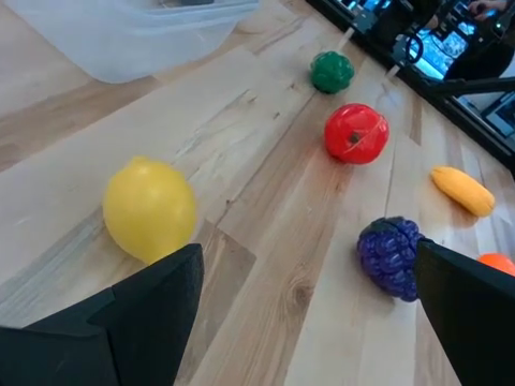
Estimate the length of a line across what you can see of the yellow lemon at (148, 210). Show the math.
Physical span ≈ 4.3 cm
Edge pixels: (115, 239), (185, 179)
Span in the image = √((185 - 115)² + (239 - 179)²) = 92 px
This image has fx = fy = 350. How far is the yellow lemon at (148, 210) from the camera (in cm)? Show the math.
Depth = focal length · physical span / span in the image = 350 · 4.3 / 92 = 16.4 cm
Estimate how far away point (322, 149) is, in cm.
34.3
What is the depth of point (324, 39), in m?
0.557
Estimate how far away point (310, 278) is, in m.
0.232
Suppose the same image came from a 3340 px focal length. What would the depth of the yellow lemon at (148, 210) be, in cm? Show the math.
Depth = focal length · physical span / span in the image = 3340 · 4.3 / 92 = 156.1 cm
